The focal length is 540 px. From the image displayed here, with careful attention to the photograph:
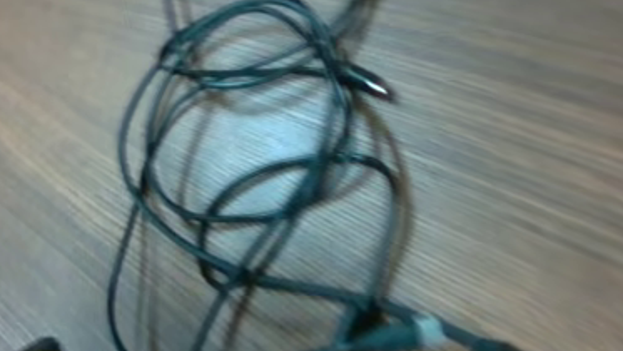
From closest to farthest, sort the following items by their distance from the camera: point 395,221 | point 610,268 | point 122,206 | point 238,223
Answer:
point 610,268
point 395,221
point 238,223
point 122,206

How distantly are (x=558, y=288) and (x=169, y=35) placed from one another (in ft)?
0.800

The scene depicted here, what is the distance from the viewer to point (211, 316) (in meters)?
0.229

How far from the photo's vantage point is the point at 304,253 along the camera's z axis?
227 millimetres

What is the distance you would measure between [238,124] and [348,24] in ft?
0.243

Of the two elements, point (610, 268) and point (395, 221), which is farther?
point (395, 221)

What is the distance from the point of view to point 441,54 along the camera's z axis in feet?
0.798

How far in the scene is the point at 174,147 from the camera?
0.914 ft

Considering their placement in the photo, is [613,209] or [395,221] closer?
[613,209]

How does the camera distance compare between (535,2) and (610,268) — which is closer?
(610,268)

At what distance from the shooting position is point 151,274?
251mm

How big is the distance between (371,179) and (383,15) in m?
0.086

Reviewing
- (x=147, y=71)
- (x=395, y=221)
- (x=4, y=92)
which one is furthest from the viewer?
(x=4, y=92)

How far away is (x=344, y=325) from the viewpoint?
20.6 centimetres

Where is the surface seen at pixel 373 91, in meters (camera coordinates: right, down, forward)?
(0.027, -0.038, 0.246)

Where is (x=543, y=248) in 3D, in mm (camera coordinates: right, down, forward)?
(81, 25, 195)

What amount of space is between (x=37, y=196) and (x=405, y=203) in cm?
21.2

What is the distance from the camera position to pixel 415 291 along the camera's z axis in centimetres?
20.5

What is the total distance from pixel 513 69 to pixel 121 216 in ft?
0.647

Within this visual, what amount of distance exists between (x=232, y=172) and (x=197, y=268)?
0.157 feet

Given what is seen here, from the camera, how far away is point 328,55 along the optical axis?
0.260 metres

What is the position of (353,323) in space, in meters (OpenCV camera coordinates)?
(0.015, 0.055, 0.205)

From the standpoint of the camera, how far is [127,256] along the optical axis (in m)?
0.260
